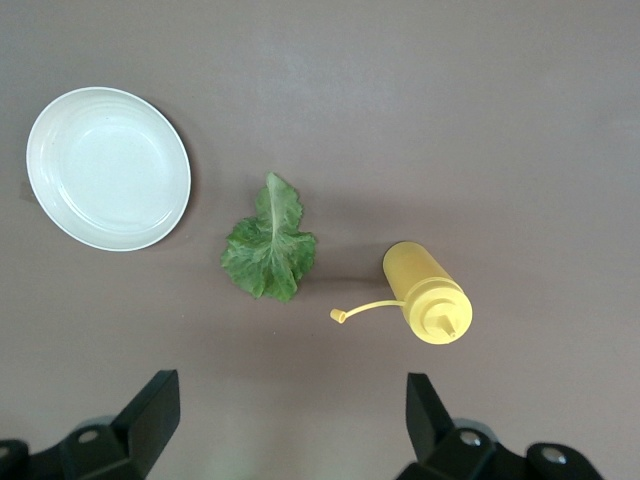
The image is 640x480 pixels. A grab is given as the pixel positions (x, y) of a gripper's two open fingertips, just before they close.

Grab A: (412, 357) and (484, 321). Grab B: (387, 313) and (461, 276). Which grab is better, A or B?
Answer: B

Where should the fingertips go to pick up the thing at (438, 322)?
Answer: [[385, 316], [472, 300]]

